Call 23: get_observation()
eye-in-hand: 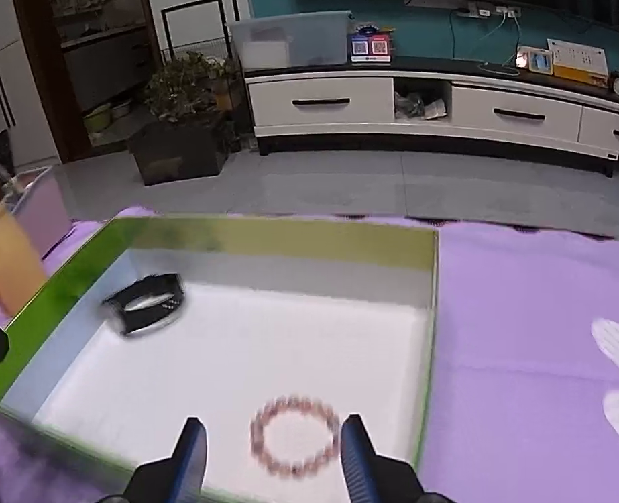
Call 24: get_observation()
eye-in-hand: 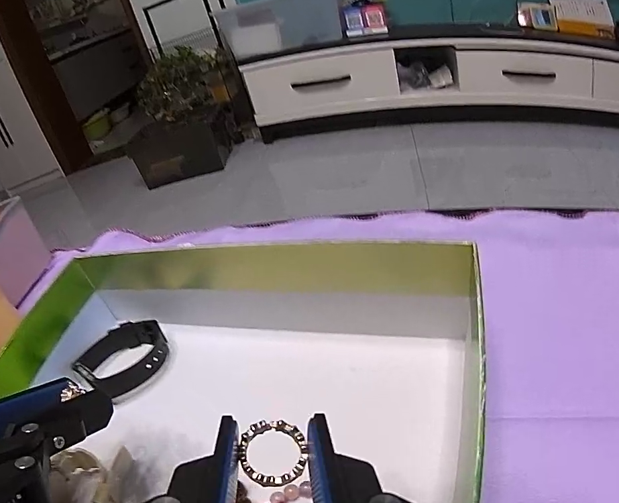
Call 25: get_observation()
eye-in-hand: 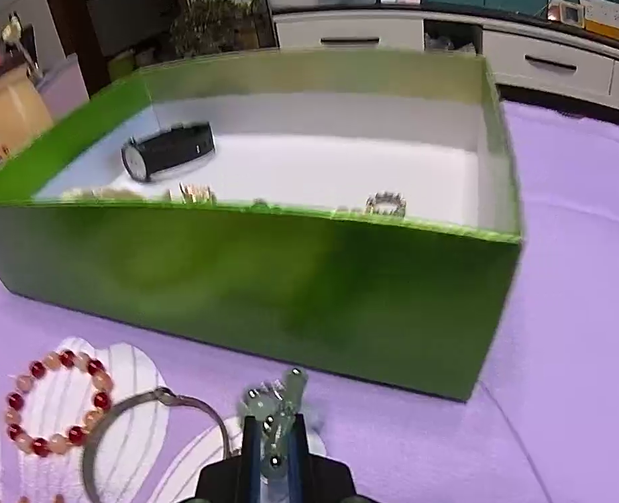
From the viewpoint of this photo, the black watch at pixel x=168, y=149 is 28.4 centimetres away.
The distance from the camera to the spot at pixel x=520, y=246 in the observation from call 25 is 9.1 centimetres.
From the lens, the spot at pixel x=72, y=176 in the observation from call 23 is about 212.9 centimetres away.
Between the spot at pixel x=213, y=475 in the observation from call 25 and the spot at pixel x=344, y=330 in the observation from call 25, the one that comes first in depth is the spot at pixel x=213, y=475 in the observation from call 25.
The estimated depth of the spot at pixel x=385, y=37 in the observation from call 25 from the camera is 151.8 centimetres.
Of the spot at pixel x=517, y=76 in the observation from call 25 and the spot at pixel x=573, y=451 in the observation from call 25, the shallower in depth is the spot at pixel x=573, y=451 in the observation from call 25.
